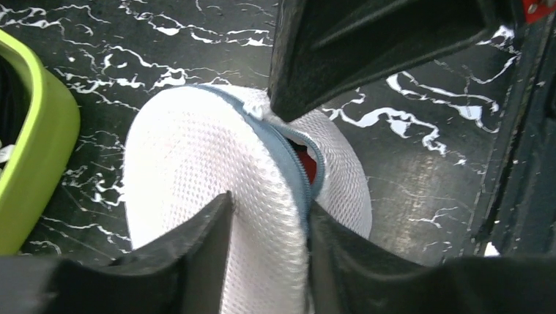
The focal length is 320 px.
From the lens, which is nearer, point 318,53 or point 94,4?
point 318,53

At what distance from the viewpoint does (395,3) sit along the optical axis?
97 mm

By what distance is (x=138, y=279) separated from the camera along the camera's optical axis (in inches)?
1.73

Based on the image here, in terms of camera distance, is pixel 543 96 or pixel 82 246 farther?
pixel 82 246

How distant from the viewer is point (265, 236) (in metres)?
0.132

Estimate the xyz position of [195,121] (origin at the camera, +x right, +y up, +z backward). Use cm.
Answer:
(-3.9, 1.7, -14.8)

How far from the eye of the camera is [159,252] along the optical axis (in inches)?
3.10

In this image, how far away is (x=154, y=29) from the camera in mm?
347

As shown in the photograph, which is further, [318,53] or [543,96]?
[543,96]

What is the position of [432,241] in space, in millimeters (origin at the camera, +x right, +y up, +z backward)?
(131, -72, -269)

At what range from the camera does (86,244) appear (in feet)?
1.032

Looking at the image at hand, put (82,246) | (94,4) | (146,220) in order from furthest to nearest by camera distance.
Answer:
1. (94,4)
2. (82,246)
3. (146,220)

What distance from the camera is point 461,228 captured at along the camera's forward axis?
0.879ft

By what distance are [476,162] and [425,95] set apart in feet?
0.238

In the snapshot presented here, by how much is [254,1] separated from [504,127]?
267mm

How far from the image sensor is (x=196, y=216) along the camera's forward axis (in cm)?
11.1

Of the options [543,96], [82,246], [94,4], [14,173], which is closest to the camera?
[14,173]

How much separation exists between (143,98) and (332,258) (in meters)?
0.314

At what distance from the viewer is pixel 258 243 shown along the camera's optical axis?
13.6 centimetres

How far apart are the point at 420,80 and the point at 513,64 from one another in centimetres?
8.0

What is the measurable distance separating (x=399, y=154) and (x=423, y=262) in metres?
0.094

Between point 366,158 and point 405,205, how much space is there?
0.052m

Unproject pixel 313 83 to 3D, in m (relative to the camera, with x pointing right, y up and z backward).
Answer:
(0.014, 0.028, -0.123)
